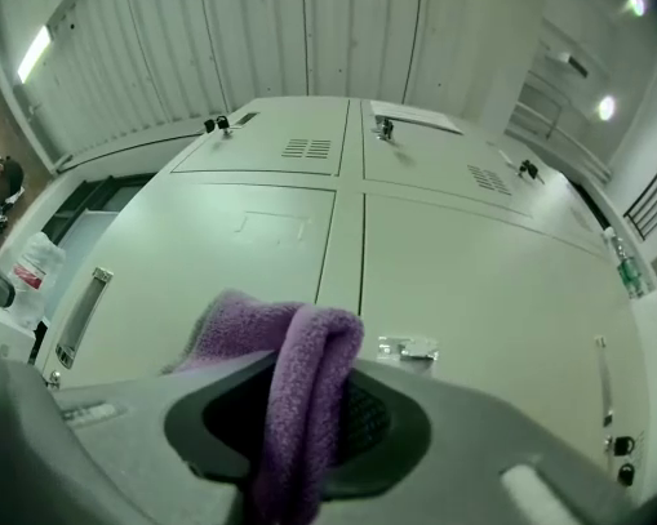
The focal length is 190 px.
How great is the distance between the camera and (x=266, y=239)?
166 millimetres

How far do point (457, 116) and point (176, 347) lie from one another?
2.011 metres

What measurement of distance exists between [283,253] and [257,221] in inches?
1.90

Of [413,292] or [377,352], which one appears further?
[413,292]

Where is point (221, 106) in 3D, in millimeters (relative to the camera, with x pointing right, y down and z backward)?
(-919, -1403, -1285)

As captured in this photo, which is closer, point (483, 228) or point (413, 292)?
point (413, 292)

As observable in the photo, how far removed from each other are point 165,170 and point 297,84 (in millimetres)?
1539

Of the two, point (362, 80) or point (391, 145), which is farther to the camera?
point (362, 80)

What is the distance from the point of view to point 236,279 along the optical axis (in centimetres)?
14.2

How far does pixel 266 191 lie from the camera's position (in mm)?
203

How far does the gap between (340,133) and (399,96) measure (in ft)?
4.764

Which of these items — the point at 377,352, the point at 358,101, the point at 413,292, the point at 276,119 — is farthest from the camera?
the point at 358,101

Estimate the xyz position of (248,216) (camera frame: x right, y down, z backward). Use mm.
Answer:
(-79, -46, -181)

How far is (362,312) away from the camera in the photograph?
136 mm

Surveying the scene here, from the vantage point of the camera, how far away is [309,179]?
0.218 m

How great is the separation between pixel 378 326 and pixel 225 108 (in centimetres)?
207.3

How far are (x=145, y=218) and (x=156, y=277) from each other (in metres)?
0.106

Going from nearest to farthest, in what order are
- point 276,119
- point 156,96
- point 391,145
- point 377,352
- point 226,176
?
point 377,352 → point 226,176 → point 391,145 → point 276,119 → point 156,96

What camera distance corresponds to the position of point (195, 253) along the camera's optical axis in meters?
0.153

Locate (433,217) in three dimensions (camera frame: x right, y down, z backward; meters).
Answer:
(0.111, -0.047, -0.195)

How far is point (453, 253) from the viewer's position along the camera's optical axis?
0.170 m

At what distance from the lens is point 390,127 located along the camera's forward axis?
0.272 m

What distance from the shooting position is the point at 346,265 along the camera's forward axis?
0.156m
